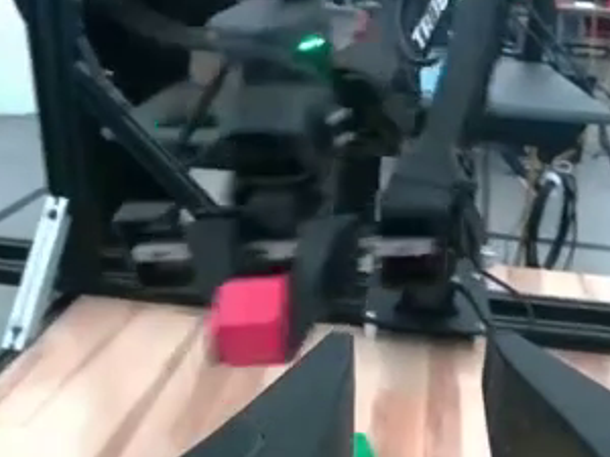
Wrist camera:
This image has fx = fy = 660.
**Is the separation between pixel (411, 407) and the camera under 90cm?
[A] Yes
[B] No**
[A] Yes

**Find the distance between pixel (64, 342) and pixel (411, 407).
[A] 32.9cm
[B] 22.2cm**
[A] 32.9cm

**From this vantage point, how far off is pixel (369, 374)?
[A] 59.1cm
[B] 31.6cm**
[A] 59.1cm

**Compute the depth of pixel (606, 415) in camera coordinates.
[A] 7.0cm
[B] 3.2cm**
[A] 7.0cm

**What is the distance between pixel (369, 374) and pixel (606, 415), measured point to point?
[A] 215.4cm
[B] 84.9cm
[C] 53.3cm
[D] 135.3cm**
[C] 53.3cm

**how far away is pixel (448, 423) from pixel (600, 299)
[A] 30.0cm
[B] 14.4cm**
[A] 30.0cm

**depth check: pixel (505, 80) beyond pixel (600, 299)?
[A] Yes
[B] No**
[A] Yes

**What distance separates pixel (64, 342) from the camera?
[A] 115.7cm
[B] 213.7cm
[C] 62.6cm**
[C] 62.6cm

